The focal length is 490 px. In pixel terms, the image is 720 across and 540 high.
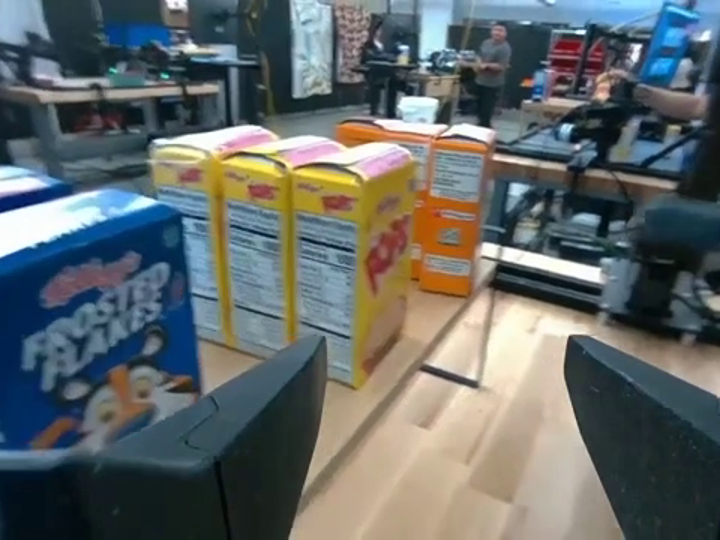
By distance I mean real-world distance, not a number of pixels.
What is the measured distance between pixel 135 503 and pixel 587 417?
0.261 feet

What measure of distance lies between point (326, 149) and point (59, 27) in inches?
168.54

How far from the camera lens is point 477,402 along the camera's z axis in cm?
49.5

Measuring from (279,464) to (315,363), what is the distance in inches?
0.85

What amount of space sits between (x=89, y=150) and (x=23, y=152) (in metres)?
0.52

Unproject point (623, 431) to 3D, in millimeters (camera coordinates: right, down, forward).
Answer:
(45, 28, 78)

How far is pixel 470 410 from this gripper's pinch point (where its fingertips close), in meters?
0.41

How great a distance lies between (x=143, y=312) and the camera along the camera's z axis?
18.1 cm

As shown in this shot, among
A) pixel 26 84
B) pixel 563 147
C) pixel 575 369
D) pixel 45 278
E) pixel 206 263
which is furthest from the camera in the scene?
pixel 26 84

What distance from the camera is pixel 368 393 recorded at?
0.28 metres

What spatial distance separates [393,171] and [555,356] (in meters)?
0.41

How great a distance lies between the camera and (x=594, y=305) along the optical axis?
66.7 cm

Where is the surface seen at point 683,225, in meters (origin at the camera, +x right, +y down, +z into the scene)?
(0.133, -0.018, 0.187)

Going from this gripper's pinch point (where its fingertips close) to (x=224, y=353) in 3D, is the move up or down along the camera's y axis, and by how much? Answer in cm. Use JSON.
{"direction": "down", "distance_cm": 3.2}

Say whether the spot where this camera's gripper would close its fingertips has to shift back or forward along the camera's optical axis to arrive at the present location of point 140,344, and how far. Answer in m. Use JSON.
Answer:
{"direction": "forward", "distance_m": 0.075}

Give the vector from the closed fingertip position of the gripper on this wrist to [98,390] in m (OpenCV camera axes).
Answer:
(-0.108, 0.021, 0.063)

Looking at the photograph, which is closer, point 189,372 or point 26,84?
point 189,372

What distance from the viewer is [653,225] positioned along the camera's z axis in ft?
0.64

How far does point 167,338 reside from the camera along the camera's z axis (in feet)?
0.64

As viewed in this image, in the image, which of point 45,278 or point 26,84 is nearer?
point 45,278

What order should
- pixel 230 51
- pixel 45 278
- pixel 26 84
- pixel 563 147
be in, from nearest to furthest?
pixel 45 278
pixel 563 147
pixel 26 84
pixel 230 51

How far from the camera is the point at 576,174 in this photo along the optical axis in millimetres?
1610

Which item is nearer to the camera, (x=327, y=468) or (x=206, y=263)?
(x=327, y=468)

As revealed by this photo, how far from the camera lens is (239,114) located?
15.773 ft

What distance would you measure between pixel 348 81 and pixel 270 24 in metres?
1.04

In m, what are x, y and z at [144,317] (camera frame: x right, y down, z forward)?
(-0.077, 0.017, 0.182)

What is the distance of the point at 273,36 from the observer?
504.9 cm
